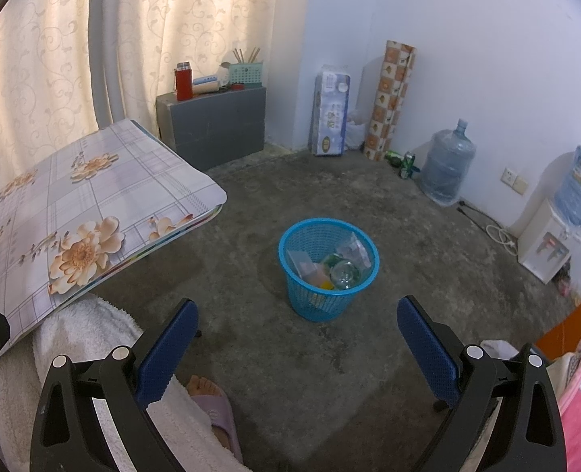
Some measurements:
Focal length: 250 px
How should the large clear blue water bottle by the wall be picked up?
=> Grip it firmly by the neck and keep it steady.
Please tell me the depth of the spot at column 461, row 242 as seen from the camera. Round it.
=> 99 cm.
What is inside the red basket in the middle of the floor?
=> The basket is blue; it holds some rubbish, including clear plastic.
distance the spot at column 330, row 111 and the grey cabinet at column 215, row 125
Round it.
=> 63 cm.
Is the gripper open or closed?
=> Open.
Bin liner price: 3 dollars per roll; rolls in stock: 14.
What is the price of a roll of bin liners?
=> 3 dollars per roll
